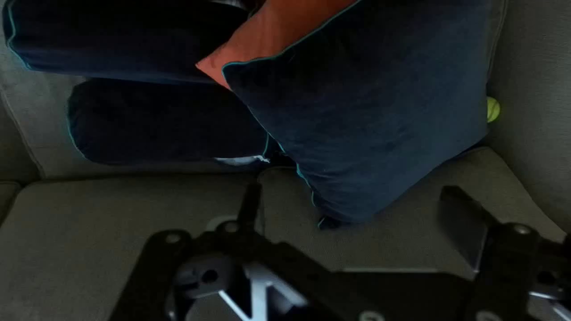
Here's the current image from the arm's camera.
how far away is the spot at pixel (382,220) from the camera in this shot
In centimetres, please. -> About 67.7 cm
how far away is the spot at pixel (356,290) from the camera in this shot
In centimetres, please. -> About 8.0 cm
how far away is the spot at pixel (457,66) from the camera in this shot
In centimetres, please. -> About 48.1 cm
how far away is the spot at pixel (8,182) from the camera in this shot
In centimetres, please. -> About 82.3 cm
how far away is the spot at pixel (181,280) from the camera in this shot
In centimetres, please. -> About 9.7 cm
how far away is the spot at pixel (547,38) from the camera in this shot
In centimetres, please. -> About 63.0 cm
